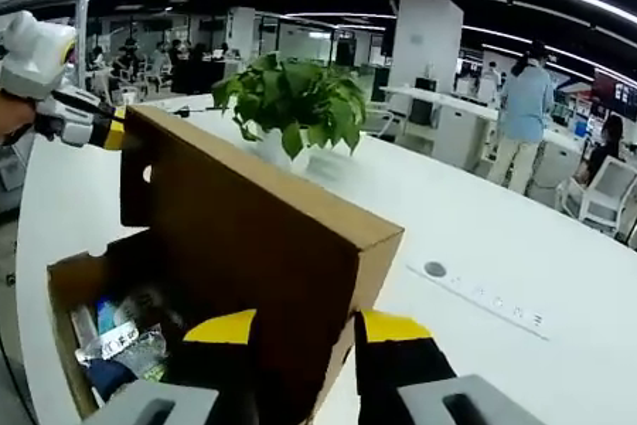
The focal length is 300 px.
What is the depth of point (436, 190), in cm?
75.6
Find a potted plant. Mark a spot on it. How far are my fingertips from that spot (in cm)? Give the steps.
Where the fingertips would meet: pixel (330, 303), depth ≈ 12.8 cm
Potted plant: pixel (286, 105), depth ≈ 61.7 cm
Forward = object depth - fingertip depth = 61.7 - 12.8 = 48.9 cm
Right of the fingertips ≈ -5.1 cm
Down from the fingertips ≈ -21.6 cm
Total distance = √(forward² + right² + down²) = √(48.9² + (-5.1)² + (-21.6)²) = 53.7 cm
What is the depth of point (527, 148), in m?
2.025
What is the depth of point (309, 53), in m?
5.808
